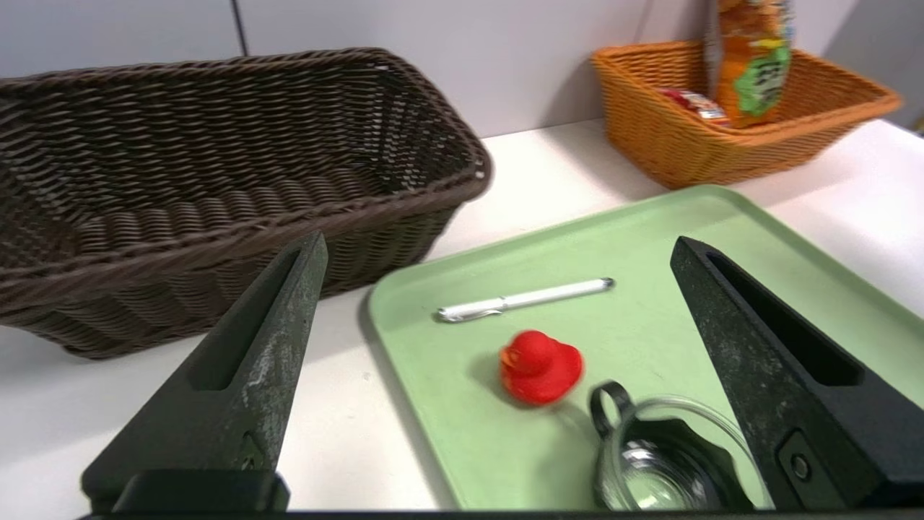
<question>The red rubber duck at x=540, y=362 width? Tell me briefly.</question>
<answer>Around 4.9 cm across.</answer>
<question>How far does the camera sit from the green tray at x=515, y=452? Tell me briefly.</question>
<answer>26.2 cm from the camera.</answer>
